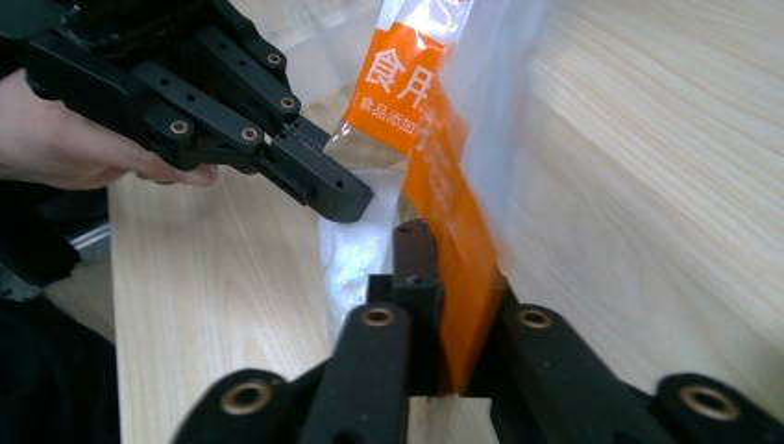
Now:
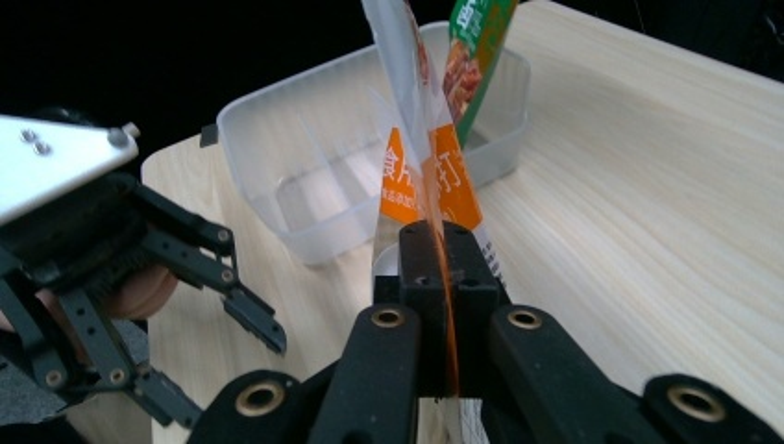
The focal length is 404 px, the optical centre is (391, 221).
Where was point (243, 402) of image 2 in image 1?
on the gripper
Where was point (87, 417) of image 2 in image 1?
[66, 293]
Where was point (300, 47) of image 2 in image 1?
out of view
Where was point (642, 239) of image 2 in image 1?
[647, 67]
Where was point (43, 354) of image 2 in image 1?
moved
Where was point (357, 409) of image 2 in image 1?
on the gripper
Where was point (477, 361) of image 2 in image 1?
on the gripper
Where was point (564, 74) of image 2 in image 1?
out of view
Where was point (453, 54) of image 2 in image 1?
out of view
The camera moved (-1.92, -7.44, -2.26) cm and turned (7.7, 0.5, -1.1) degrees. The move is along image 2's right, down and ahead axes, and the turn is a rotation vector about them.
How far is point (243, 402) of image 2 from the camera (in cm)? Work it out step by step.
In image 1: it moves with the camera, so can't triangulate
Depth: about 5.5 cm
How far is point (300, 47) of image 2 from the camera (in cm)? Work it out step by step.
In image 1: out of view, so can't triangulate
Depth: about 96.0 cm
